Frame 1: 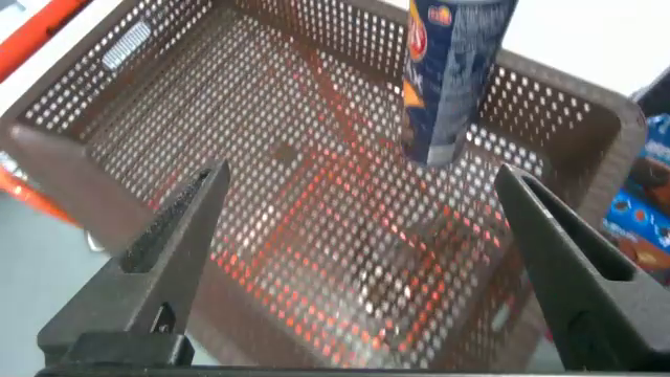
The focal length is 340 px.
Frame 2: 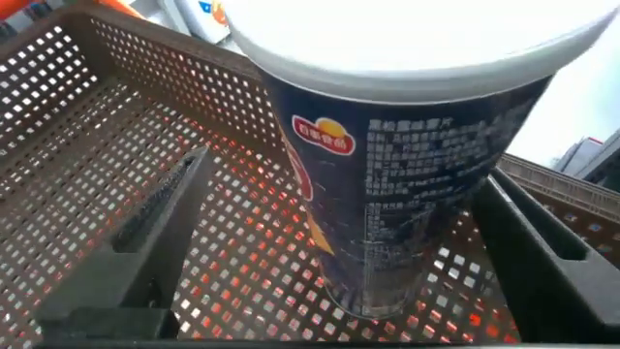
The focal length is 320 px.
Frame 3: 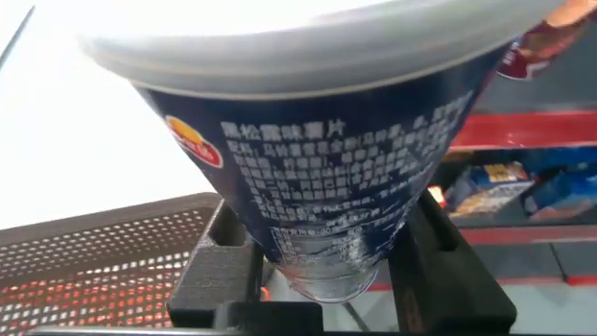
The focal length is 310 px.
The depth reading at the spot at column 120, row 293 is 363 millimeters.
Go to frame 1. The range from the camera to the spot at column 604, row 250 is 86 millimeters.
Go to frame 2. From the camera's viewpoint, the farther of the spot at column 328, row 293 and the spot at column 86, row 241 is the spot at column 86, row 241.
